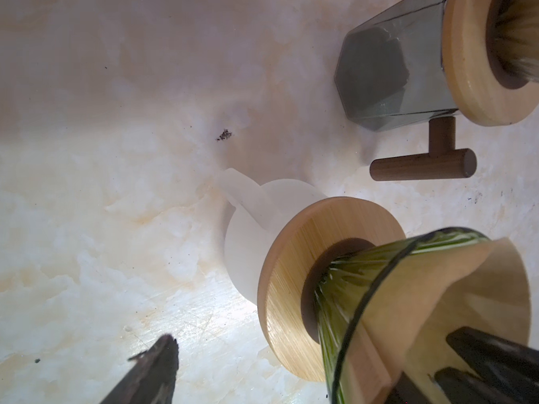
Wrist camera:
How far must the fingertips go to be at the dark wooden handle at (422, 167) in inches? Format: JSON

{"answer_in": 7.1}

